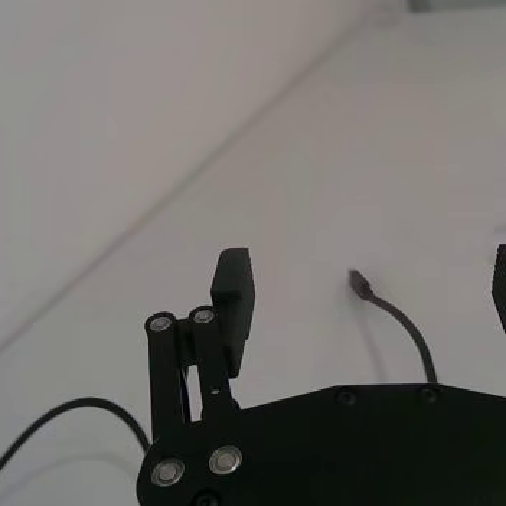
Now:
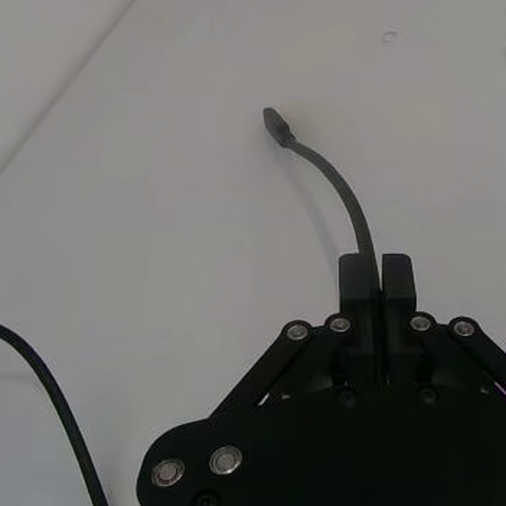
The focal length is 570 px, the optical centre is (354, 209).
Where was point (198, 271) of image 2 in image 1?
[239, 398]
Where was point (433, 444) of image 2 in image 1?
on the gripper
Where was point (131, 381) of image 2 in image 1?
hidden
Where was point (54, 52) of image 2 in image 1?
[124, 205]
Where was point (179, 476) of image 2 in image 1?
on the gripper
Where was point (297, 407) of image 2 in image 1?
on the gripper
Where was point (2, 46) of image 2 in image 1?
[87, 197]
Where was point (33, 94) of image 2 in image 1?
[100, 236]
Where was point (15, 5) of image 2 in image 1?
[106, 167]
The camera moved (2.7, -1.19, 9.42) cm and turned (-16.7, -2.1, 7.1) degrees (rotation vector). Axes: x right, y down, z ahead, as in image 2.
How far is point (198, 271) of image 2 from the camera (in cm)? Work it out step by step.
Match in image 1: (239, 398)
Lens distortion: small
With the camera's turn undone = (239, 398) rotated by (16.7, 2.1, -7.1) degrees = (279, 236)
Disparity in x = 279 - 198 = 81 px
Pixels from centre = 279 - 354 = -75 px
Depth = (focal length * move right - pixels from centre * move ahead) / disparity = (570 * 2.7 - (-75) * 9.42) / 81 = (1539 - (-706.5)) / 81 = 2245.5 / 81 = 27.7 cm
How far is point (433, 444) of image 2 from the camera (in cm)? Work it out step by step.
Match in image 1: it moves with the camera, so can't triangulate
Depth by eye ~ 10.3 cm
